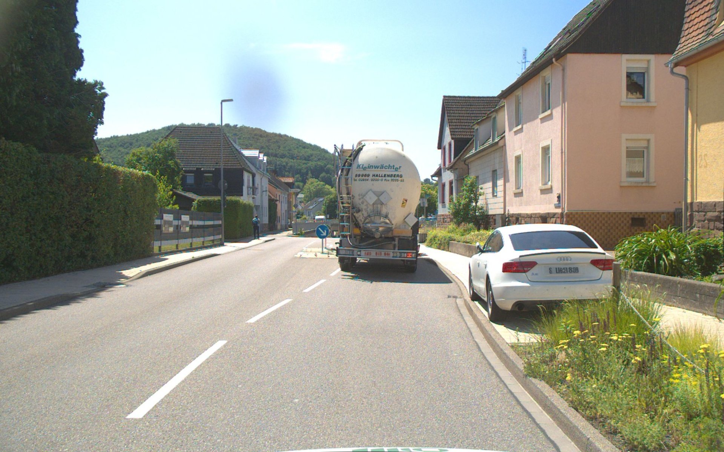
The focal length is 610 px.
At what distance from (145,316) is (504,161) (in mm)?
24451

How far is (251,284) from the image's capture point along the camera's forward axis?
48.7ft

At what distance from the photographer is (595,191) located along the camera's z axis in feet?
74.8

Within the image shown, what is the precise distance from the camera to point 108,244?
17733 mm

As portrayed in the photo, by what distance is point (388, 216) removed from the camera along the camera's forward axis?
17197mm

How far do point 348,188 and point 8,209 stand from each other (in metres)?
8.45

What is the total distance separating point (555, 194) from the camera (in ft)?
78.8

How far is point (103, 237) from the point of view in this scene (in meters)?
17.5

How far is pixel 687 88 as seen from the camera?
1452 cm

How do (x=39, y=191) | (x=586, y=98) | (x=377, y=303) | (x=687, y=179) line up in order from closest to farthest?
(x=377, y=303) → (x=39, y=191) → (x=687, y=179) → (x=586, y=98)

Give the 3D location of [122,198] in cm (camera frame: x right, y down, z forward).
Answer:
(-739, -68, 1835)

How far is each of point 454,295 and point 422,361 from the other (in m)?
7.03

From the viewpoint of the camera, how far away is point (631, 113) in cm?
2285

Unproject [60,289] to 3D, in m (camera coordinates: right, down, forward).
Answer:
(-6.28, 1.32, 12.42)

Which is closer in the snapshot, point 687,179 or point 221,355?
point 221,355

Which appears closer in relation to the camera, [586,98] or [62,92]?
[62,92]

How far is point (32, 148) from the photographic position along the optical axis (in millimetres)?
13202

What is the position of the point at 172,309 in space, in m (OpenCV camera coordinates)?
(-3.33, 1.41, 10.39)

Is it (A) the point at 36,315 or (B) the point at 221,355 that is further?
(A) the point at 36,315

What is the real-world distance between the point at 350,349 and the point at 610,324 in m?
3.00

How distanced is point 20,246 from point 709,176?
15.3 metres

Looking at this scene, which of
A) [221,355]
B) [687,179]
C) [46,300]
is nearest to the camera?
[221,355]

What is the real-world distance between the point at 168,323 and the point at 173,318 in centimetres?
44
